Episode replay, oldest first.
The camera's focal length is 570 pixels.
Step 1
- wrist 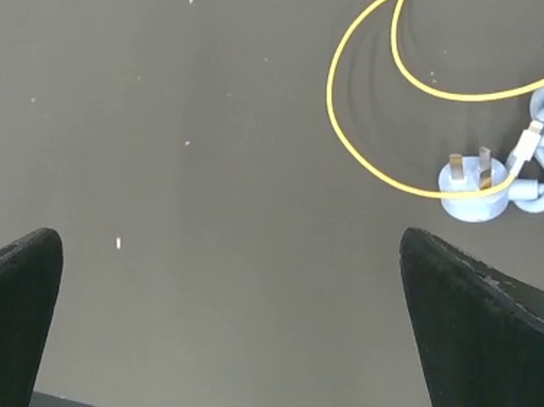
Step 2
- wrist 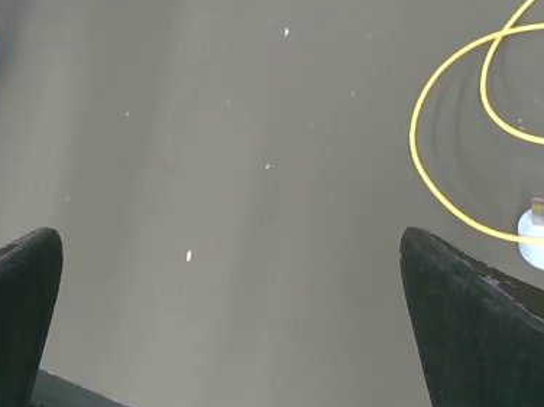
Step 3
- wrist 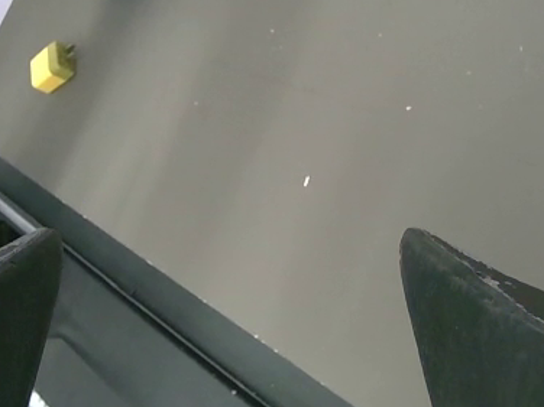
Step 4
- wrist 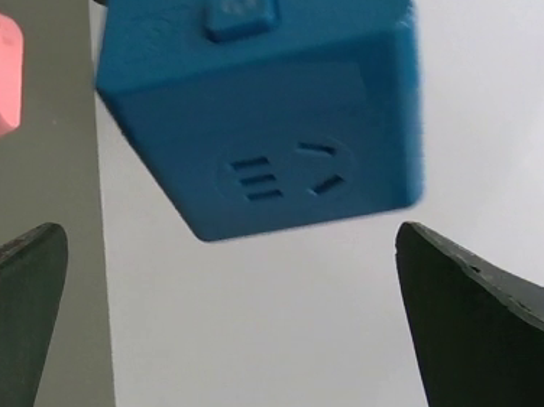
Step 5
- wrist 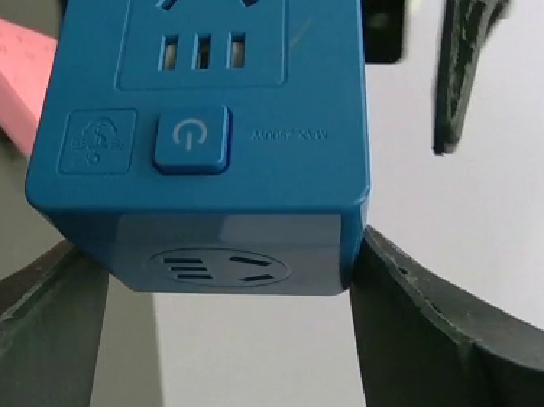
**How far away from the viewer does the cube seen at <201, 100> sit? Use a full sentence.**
The cube seen at <201, 100> lies at roughly 3.8 inches from the camera.

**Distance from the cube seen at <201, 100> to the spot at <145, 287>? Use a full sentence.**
The direct distance between the spot at <145, 287> and the cube seen at <201, 100> works out to 2.5 inches.

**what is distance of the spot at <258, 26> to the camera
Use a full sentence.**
The spot at <258, 26> lies at roughly 3.9 inches from the camera.

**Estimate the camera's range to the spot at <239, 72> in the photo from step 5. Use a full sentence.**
The distance between the lens and the spot at <239, 72> in the photo from step 5 is 3.8 inches.

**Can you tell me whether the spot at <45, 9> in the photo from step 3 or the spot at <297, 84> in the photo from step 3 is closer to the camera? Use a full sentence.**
The nearer to the camera, of the spot at <45, 9> in the photo from step 3 and the spot at <297, 84> in the photo from step 3, is the spot at <297, 84> in the photo from step 3.

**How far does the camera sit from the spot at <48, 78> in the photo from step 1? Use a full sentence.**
Looking through the camera, the spot at <48, 78> in the photo from step 1 is about 17.3 inches away.

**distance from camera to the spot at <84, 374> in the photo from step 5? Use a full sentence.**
The distance from the camera to the spot at <84, 374> in the photo from step 5 comes out to 4.8 inches.

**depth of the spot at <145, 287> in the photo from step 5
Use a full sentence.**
The spot at <145, 287> in the photo from step 5 sits 5.6 inches from the camera.

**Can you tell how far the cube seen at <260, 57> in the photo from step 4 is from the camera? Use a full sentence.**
The camera is separated from the cube seen at <260, 57> in the photo from step 4 by 3.7 inches.

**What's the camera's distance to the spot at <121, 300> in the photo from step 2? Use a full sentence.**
The spot at <121, 300> in the photo from step 2 lies at roughly 17.6 inches from the camera.

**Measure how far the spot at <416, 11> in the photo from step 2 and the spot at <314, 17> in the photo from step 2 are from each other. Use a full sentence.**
The spot at <416, 11> in the photo from step 2 and the spot at <314, 17> in the photo from step 2 are 3.0 inches apart.

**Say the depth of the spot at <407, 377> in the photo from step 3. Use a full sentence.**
Looking through the camera, the spot at <407, 377> in the photo from step 3 is about 14.1 inches away.

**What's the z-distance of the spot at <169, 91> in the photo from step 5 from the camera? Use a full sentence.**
The spot at <169, 91> in the photo from step 5 sits 3.8 inches from the camera.

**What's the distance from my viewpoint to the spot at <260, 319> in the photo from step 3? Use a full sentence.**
The distance between the lens and the spot at <260, 319> in the photo from step 3 is 16.5 inches.

